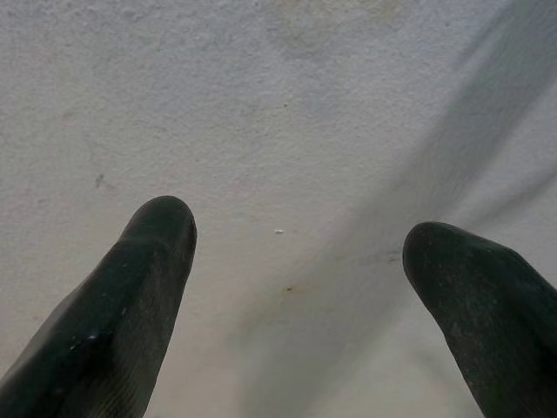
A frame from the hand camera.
<question>Quick one: depth of the point at <386, 222> in inches? A rough figure will do.</question>
<answer>9</answer>
<question>How much distance lies between the point at <541, 201> and the point at <386, 222>, point to point in inches? A rough figure will do.</question>
<answer>4</answer>
<question>From where this photo was taken, how far away is the point at <495, 358> in inches? A rough figure will do.</question>
<answer>3</answer>
<question>Of the two, the point at <160, 157> and the point at <505, 210>, which is closest to the camera?</question>
<answer>point at <160, 157></answer>
